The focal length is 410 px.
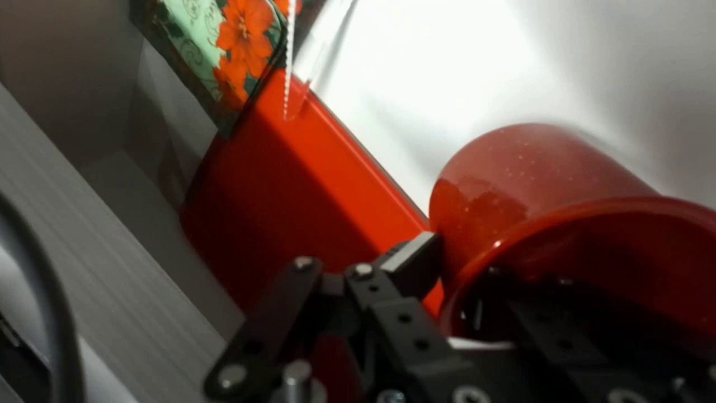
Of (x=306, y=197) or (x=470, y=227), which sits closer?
(x=470, y=227)

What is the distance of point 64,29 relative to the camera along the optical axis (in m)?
0.28

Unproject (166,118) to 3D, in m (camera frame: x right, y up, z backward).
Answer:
(-0.174, 0.076, -0.373)

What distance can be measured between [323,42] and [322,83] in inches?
1.03

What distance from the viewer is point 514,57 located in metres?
0.18

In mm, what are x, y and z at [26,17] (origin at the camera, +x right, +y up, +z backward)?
(-206, 114, -255)

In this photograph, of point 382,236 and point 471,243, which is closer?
point 471,243

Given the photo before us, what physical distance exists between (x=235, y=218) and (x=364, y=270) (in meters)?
0.28

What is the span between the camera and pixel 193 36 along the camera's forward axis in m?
0.28

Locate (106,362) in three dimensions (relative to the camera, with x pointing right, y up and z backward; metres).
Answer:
(-0.095, -0.061, -0.155)

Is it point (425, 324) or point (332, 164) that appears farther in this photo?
point (332, 164)

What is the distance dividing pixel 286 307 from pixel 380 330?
26 millimetres

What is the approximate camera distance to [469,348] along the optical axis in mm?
91

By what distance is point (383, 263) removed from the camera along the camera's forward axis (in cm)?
13.2

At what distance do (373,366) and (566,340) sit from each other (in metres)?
0.05

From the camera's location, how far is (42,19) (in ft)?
0.87

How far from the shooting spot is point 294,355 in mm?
90

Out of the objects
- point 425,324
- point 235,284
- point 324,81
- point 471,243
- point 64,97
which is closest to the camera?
point 425,324

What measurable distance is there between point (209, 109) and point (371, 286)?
0.25 meters

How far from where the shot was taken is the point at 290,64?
0.25 m

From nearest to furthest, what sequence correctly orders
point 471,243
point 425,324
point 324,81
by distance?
point 425,324 < point 471,243 < point 324,81

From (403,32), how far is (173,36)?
0.597 feet

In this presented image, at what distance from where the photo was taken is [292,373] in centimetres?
8.6
